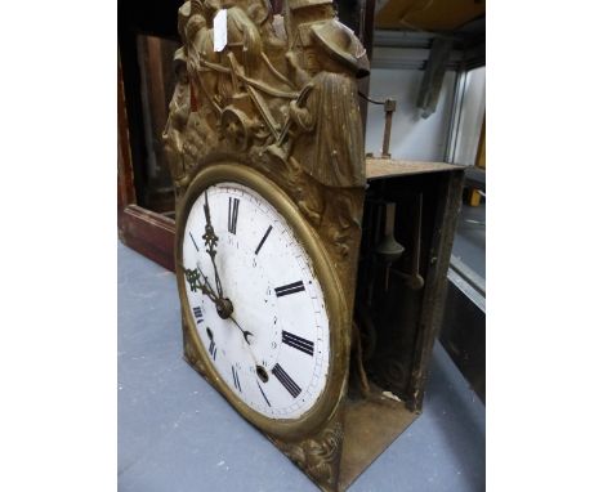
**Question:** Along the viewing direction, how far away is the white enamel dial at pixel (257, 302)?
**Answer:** 47 cm.

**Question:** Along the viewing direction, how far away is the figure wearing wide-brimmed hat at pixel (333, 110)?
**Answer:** 36 cm.

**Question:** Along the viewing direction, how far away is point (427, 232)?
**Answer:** 51 cm.

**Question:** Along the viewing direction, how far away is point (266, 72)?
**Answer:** 41 cm.

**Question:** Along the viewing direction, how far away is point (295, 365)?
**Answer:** 45 cm.

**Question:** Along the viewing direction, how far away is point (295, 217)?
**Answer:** 41 cm.

